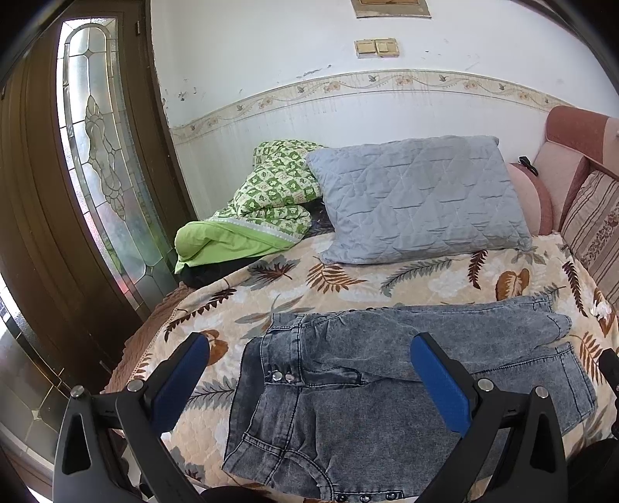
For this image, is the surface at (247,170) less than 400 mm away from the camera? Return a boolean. False
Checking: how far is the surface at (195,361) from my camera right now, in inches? 3.8 in
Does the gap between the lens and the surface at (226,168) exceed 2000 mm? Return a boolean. False
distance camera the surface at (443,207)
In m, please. 0.556 m
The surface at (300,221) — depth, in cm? 74.2 cm
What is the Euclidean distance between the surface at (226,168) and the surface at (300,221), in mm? 637 mm
